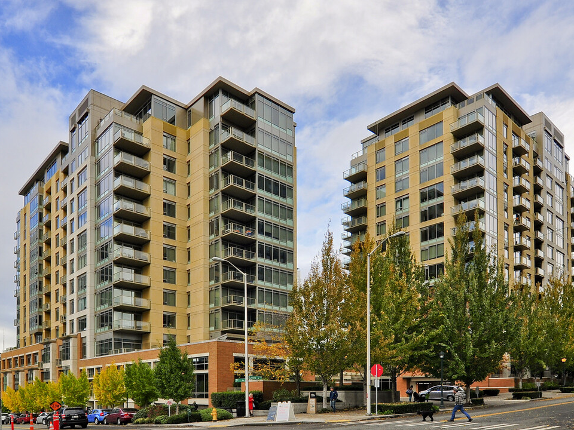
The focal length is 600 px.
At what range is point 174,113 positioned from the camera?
2837 inches

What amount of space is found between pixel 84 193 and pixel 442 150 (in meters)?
44.8

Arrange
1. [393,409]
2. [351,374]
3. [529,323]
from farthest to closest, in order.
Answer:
[351,374] > [529,323] > [393,409]

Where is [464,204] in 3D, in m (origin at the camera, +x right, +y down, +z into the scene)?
(20.92, -1.23, 70.14)

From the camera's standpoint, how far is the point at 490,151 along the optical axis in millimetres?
72354

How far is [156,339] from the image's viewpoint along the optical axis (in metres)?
65.1

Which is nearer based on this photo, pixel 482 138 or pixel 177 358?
pixel 177 358

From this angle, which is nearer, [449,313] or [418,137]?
[449,313]

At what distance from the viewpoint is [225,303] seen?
211 ft

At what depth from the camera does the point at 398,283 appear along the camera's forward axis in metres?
40.9

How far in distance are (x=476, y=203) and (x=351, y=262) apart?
31.3 meters

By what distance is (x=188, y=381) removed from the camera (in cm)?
4147

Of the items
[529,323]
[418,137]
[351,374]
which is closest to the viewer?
[529,323]

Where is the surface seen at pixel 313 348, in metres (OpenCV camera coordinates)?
(1.63, 8.40, 37.42)

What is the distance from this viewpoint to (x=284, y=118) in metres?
73.3

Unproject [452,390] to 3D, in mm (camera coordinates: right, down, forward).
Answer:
(13922, 14777, 49883)

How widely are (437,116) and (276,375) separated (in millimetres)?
45311

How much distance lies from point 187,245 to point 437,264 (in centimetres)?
3016

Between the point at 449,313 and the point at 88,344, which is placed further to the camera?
the point at 88,344

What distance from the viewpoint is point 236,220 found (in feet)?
223

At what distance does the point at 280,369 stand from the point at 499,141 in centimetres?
4672

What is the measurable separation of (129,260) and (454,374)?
39.1 meters

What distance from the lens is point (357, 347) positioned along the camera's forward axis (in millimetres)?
37495
